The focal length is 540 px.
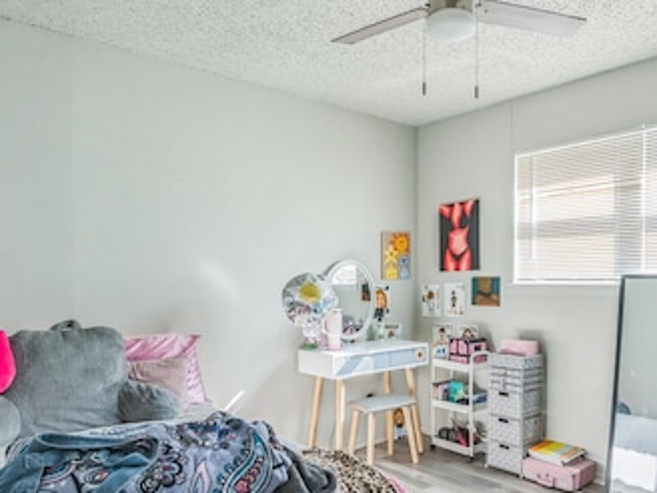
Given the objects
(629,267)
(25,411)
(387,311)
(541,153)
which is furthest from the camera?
(387,311)

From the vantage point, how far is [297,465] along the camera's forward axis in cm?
136

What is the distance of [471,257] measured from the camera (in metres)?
3.78

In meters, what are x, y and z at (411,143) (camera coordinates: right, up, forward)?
(0.69, 0.81, 4.33)

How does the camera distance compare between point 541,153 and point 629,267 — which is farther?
point 541,153

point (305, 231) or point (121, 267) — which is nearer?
point (121, 267)

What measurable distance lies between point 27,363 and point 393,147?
2.75 metres

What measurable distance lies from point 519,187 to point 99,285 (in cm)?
255

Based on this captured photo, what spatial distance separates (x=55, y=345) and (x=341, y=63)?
200cm

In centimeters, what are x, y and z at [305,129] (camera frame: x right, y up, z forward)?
(-11, 78, 383)

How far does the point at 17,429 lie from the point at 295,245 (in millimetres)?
1853

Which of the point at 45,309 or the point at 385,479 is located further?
the point at 45,309

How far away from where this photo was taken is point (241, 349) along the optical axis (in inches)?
137

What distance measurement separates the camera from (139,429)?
1.37 metres

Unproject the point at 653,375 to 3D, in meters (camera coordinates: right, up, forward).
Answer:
(1.75, -0.69, 2.59)

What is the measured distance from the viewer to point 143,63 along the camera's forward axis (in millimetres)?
3282

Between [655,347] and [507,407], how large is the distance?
0.98 m

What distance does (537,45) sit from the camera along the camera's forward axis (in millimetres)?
2721

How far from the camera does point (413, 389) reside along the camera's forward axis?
3.69 metres

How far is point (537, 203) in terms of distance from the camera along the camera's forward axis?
341 centimetres

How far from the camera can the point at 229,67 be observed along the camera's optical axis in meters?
3.38

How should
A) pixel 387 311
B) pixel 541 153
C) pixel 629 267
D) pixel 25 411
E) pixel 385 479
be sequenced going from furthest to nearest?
pixel 387 311, pixel 541 153, pixel 629 267, pixel 25 411, pixel 385 479

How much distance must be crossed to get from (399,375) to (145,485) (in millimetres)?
3128
